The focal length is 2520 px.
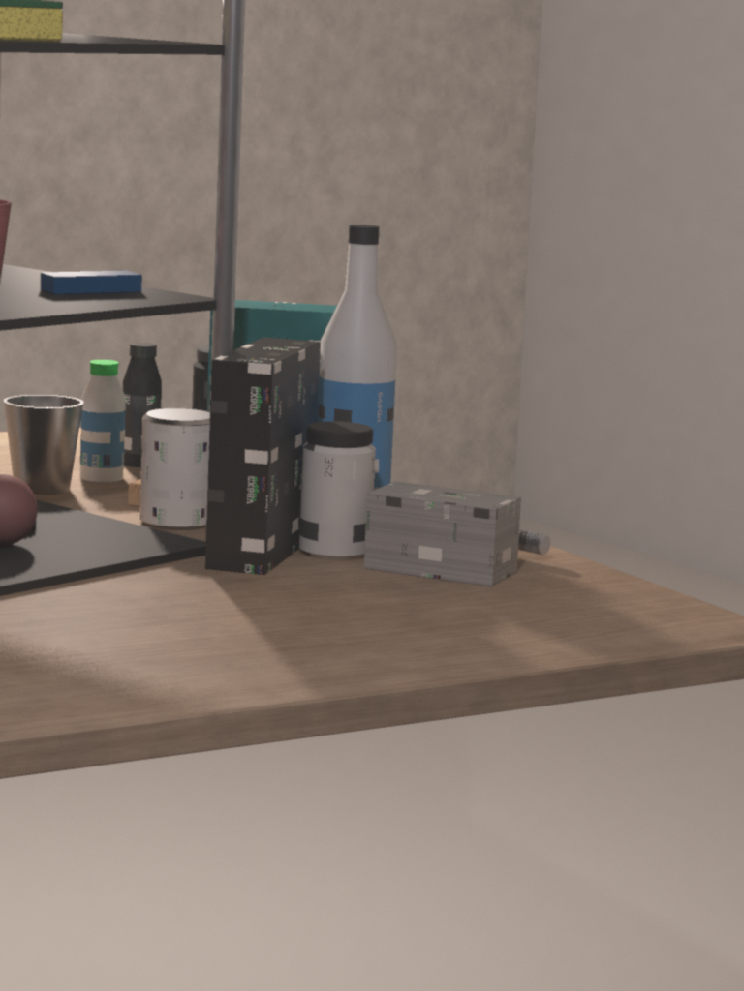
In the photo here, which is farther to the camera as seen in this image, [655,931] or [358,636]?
[655,931]

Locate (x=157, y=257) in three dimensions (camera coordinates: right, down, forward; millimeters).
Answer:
(-488, -541, 5745)

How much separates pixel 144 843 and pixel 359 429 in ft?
5.703

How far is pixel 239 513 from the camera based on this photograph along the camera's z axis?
7.567 ft

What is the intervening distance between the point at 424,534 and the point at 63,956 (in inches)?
55.36

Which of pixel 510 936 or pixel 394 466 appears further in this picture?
pixel 394 466

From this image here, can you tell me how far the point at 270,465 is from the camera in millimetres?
2296

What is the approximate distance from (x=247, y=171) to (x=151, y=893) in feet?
8.172

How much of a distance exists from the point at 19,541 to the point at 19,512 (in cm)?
5.9

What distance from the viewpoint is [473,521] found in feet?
7.555

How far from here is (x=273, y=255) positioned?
5.941 metres

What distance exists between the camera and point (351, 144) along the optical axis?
601.8 centimetres

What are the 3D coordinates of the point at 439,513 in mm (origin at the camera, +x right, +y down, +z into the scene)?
(62, 16, 2315)

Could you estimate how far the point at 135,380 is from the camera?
2.769 metres

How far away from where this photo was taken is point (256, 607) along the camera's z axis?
2.194m

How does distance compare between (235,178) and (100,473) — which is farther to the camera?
(100,473)

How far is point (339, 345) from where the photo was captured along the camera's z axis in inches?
97.51
